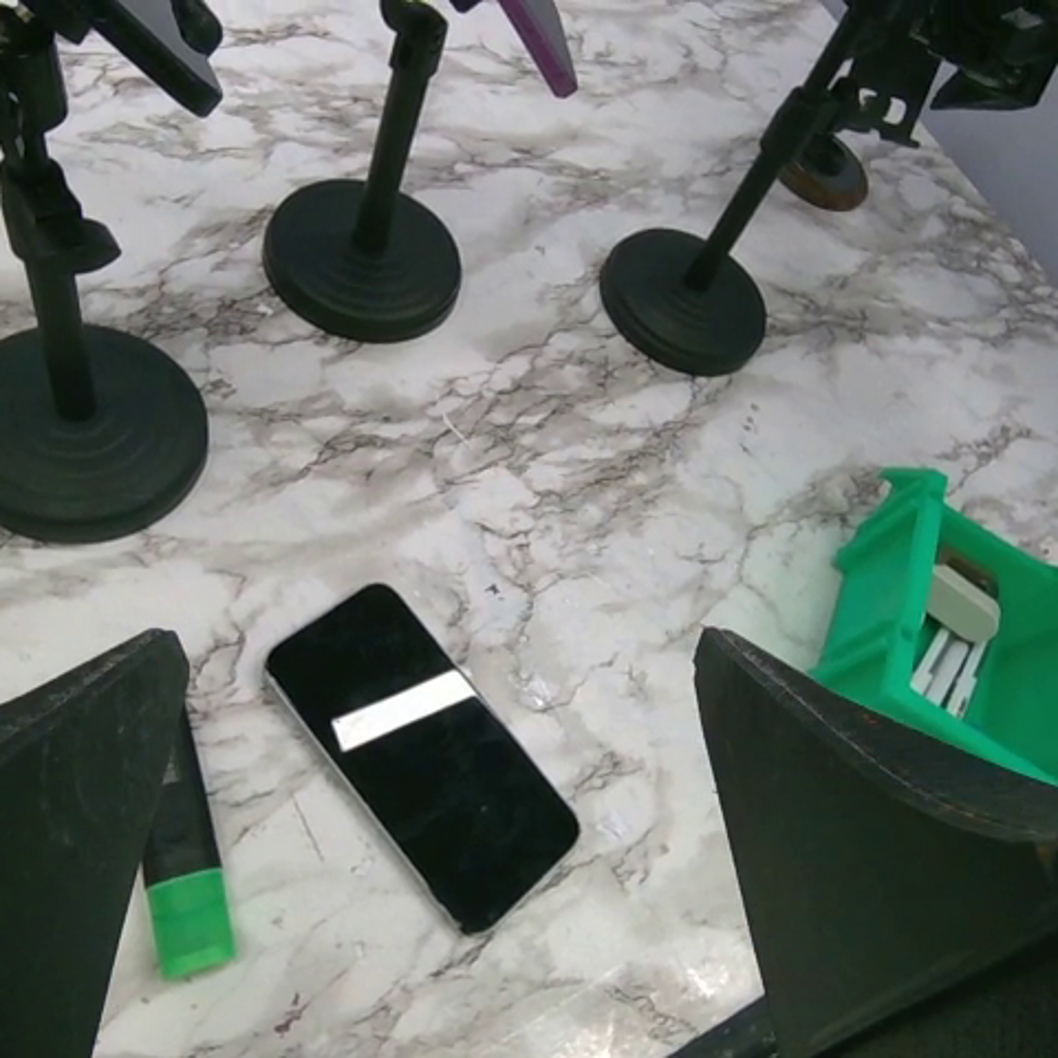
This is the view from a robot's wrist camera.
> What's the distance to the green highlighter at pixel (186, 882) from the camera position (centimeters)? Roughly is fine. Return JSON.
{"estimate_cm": 31}
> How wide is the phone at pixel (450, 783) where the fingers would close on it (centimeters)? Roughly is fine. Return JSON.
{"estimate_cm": 7}
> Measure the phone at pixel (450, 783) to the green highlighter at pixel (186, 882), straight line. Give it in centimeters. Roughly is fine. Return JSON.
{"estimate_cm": 11}
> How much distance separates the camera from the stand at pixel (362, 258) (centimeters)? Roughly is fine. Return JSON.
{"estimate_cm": 48}
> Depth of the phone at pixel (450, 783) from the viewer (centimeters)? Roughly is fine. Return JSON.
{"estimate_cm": 36}
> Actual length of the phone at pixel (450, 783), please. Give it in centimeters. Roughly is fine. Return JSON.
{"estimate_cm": 14}
